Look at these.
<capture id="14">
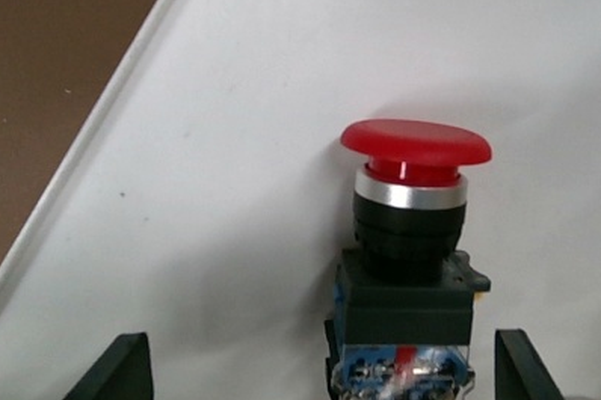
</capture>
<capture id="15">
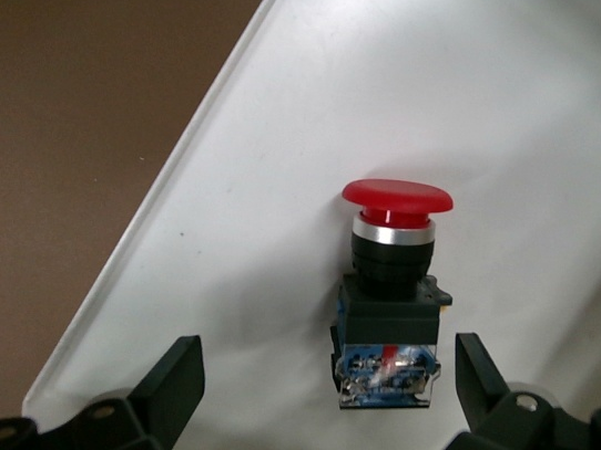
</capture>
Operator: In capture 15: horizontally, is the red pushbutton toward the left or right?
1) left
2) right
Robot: 2)
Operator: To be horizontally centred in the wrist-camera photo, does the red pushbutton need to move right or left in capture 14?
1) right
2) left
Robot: 2)
